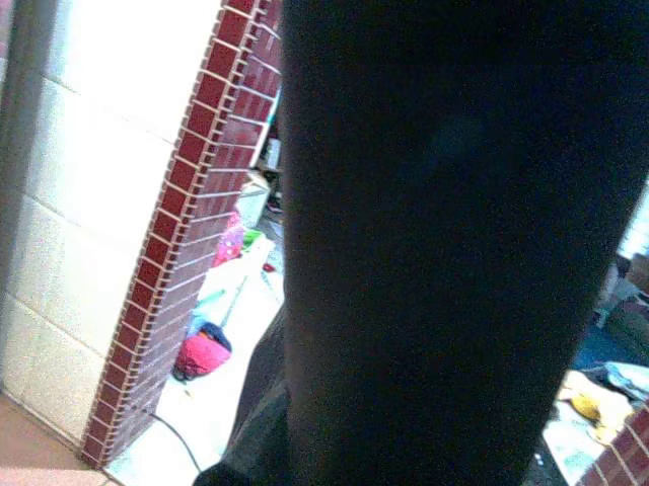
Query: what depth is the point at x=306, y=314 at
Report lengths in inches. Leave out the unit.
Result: 2.7
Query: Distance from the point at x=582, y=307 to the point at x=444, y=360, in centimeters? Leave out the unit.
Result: 2.2
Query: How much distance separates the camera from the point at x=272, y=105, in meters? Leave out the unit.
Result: 0.799
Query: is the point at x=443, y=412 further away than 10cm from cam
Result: no
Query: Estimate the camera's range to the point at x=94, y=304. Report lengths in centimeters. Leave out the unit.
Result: 81.8
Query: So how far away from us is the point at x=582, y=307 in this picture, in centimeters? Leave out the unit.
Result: 6.1
